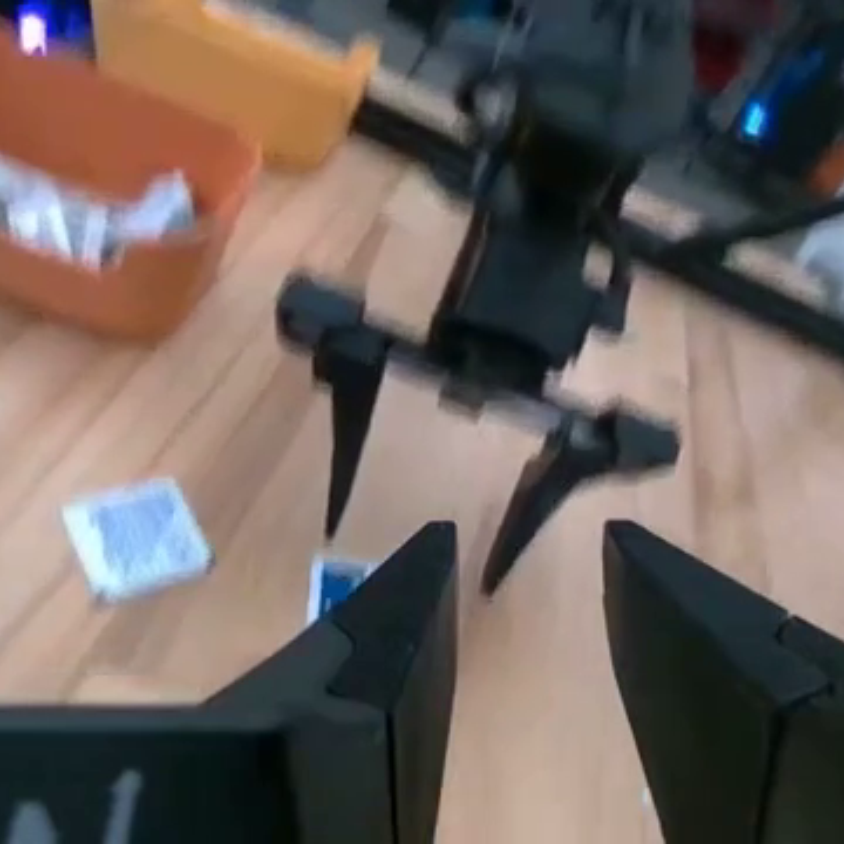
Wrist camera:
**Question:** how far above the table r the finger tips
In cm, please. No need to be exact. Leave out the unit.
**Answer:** 21

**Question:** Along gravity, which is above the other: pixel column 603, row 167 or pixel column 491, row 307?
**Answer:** pixel column 603, row 167

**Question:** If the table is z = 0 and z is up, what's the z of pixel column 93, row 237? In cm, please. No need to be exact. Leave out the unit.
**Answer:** 2

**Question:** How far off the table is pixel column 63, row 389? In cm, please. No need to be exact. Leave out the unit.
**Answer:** 0

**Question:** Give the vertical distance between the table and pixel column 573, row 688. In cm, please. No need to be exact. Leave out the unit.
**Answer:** 0

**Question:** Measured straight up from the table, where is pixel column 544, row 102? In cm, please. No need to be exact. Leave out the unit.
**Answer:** 21

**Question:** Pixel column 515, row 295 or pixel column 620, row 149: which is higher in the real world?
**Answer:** pixel column 620, row 149

